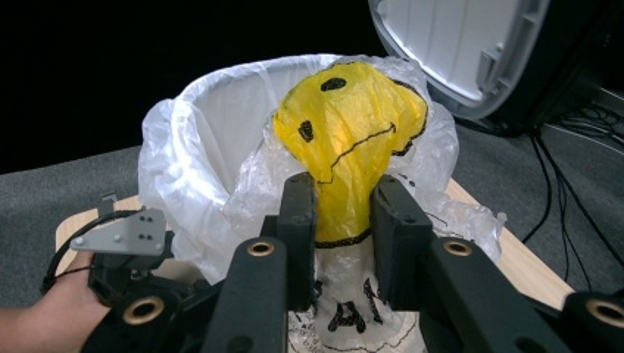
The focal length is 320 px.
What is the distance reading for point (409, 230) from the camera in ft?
0.245

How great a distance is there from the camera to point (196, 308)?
66 millimetres

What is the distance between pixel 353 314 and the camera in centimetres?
9.9

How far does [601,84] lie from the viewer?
1.760 m

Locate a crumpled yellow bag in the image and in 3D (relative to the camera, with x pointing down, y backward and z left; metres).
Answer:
[351,156], at (-0.006, -0.093, -0.012)

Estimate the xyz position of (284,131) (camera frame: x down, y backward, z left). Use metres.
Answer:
(-0.015, -0.109, 0.009)

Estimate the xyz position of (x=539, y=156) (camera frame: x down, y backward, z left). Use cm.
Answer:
(-9.7, -158.6, -113.9)

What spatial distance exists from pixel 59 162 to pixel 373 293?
141.4 centimetres

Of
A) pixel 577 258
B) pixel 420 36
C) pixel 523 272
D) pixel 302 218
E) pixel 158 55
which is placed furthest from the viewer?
pixel 577 258

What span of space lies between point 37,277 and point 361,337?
1.327m

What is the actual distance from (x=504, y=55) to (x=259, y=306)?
19.9 centimetres

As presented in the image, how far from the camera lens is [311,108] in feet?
0.332

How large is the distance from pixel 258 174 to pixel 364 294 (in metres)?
0.061

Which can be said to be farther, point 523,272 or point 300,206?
point 523,272

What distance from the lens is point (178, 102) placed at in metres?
0.263

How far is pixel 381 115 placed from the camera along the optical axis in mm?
98

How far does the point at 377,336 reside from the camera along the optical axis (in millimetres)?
100

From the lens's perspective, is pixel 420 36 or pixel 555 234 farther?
pixel 555 234
